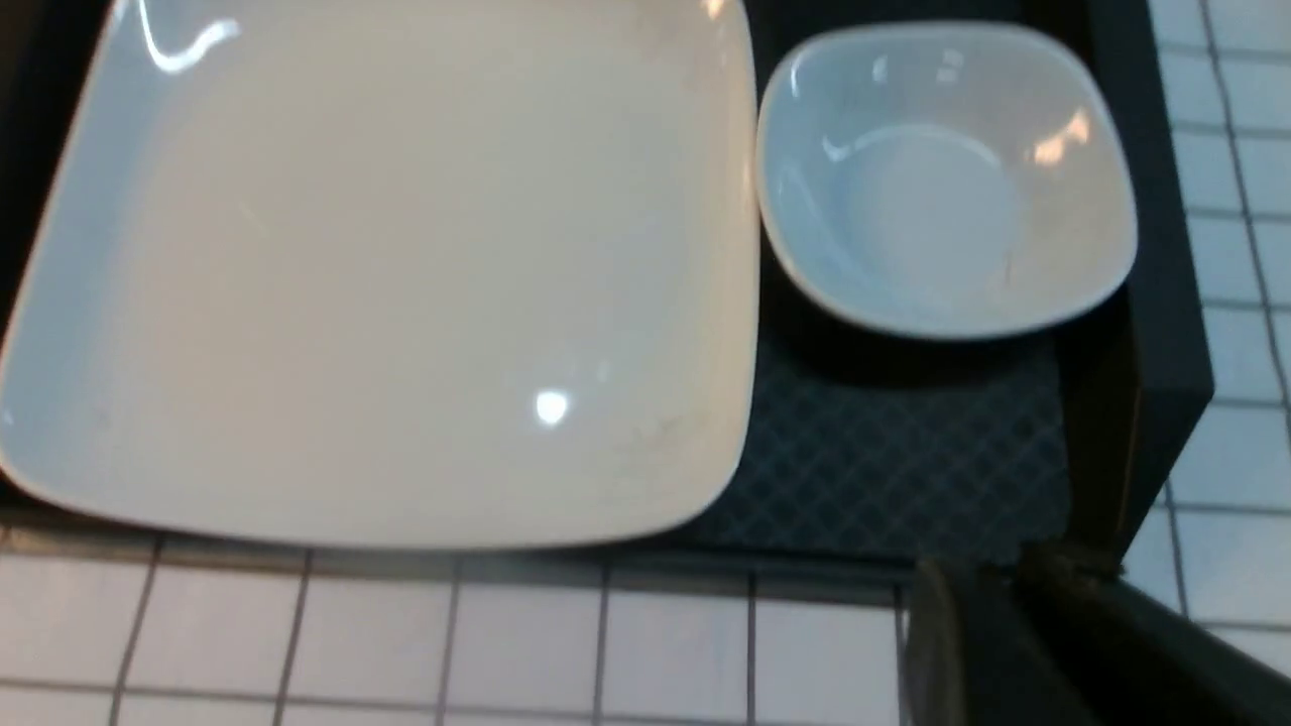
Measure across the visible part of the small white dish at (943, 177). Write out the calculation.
Actual span ~ 12.7 cm
Edges: (759, 186), (1128, 176)
Span in the image = sqrt((1128 - 759)**2 + (186 - 176)**2) = 369 px
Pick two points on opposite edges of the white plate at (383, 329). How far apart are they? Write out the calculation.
Actual span ~ 24.7 cm
Edges: (26, 273), (756, 273)
Span in the image = 756 - 26 = 730 px
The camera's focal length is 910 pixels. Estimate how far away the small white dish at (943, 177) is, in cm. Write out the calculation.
Depth = focal length * actual span / span in the image = 910 * 12.7 / 369 = 31.3 cm
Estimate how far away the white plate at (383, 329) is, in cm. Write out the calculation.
Depth = focal length * actual span / span in the image = 910 * 24.7 / 730 = 30.8 cm
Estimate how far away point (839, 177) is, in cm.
34.1
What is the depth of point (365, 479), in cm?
30.3
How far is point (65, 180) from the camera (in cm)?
32.2
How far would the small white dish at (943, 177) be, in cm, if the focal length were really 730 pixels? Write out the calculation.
Depth = focal length * actual span / span in the image = 730 * 12.7 / 369 = 25.1 cm
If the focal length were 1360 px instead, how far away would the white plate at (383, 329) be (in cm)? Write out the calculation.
Depth = focal length * actual span / span in the image = 1360 * 24.7 / 730 = 46.0 cm
